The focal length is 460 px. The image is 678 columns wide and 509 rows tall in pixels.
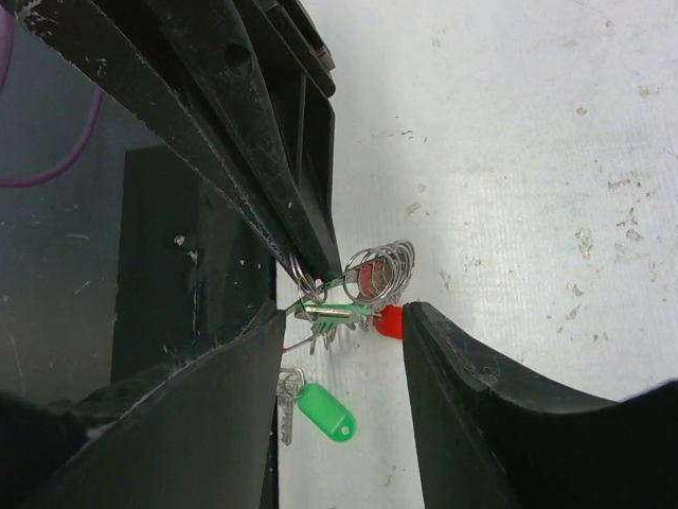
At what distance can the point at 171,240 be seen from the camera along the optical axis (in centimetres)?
38.0

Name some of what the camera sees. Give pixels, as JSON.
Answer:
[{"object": "keyring", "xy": [382, 267]}]

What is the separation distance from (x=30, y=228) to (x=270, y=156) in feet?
1.197

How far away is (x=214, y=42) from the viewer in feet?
0.444

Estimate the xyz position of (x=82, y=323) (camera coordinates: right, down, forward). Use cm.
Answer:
(-21.2, 5.7, 38.1)

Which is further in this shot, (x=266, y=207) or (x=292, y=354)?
(x=292, y=354)

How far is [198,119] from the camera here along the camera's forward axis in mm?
147

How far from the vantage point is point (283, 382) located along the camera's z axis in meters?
0.336

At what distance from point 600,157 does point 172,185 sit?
33.6cm

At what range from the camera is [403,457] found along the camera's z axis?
0.310 metres

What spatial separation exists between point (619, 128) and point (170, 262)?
358 millimetres

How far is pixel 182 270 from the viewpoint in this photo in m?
0.372

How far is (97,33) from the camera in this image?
13.0cm

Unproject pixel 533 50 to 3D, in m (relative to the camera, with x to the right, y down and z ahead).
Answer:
(0.153, -0.160, 0.355)

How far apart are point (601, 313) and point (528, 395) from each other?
276 mm

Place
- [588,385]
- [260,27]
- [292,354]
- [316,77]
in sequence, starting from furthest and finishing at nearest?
[292,354] → [588,385] → [316,77] → [260,27]

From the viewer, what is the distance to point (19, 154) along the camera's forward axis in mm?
434

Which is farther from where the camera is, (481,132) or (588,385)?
(481,132)
